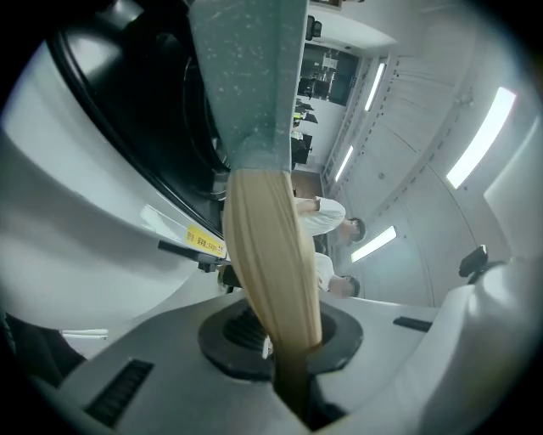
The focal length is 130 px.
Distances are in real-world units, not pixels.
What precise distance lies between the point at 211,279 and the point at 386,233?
8.964ft

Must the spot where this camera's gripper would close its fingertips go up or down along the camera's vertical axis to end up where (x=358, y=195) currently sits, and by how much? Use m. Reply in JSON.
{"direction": "up", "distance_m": 0.692}

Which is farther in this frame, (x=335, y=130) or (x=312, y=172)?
(x=312, y=172)

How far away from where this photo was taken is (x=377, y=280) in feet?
6.15

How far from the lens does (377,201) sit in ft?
7.49

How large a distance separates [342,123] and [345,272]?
4726mm

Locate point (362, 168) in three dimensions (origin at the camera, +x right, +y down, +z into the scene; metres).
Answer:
(2.379, -1.370, 2.897)

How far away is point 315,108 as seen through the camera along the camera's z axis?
3443 mm

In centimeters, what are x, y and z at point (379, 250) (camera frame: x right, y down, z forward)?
(202.3, 58.2, 200.8)

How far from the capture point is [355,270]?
8.426ft

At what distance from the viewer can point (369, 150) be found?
2.57 meters

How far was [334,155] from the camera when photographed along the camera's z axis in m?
4.33

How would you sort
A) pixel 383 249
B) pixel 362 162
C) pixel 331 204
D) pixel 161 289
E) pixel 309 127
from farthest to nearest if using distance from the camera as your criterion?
pixel 309 127
pixel 362 162
pixel 383 249
pixel 331 204
pixel 161 289

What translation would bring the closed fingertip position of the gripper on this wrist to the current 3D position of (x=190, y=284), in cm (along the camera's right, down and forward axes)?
(-91.5, 64.9, 105.7)

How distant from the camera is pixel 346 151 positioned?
3.67 meters

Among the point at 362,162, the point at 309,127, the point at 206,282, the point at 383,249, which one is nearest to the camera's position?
the point at 206,282

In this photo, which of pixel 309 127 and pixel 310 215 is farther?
pixel 309 127

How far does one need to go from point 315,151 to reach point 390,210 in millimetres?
3905

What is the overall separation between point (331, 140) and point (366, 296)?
512.4 cm

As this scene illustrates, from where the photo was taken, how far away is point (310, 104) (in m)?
3.36

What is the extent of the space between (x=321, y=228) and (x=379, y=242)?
1.43 meters

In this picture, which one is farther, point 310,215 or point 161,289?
point 310,215

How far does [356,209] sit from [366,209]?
0.40 meters

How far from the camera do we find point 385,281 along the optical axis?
5.490ft

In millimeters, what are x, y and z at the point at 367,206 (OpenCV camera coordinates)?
(2201, -322, 2603)

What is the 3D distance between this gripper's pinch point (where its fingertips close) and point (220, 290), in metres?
2.51

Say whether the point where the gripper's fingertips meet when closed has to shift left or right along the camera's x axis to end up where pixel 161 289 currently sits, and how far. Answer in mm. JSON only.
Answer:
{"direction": "left", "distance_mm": 155}
